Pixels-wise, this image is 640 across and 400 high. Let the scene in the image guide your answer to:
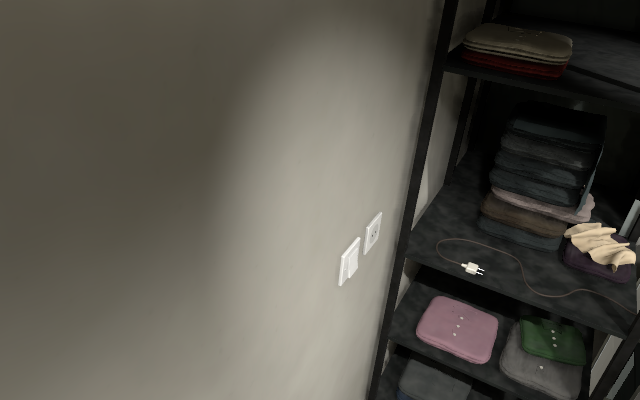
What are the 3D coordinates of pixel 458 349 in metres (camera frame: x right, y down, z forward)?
(0.442, 0.477, 1.548)

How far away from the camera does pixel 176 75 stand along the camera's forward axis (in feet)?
1.460

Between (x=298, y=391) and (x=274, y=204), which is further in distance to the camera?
(x=298, y=391)

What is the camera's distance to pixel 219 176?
21.85 inches

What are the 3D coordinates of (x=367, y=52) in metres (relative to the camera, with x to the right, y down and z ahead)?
(0.081, -0.251, 0.825)

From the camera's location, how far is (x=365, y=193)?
1.063 m

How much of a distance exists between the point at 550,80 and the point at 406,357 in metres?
1.297

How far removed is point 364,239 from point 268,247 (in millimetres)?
478

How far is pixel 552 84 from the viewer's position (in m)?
1.063

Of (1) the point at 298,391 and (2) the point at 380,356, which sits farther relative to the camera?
(2) the point at 380,356

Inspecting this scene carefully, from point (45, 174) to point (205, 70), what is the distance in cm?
18.5

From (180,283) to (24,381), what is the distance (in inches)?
7.19

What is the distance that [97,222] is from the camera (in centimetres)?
41.7

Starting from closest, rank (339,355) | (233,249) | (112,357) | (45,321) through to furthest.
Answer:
(45,321), (112,357), (233,249), (339,355)

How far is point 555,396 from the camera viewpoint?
56.42 inches

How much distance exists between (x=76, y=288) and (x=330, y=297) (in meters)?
0.709

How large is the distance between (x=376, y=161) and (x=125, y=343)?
688mm

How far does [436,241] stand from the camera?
1493mm

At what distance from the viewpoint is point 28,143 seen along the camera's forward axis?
1.112ft

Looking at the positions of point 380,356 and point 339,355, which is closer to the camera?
point 339,355

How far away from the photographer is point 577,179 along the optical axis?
133.4 cm

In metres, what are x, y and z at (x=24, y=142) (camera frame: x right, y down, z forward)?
(-0.205, -0.040, 0.336)

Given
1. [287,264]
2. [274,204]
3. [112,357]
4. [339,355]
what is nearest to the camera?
[112,357]
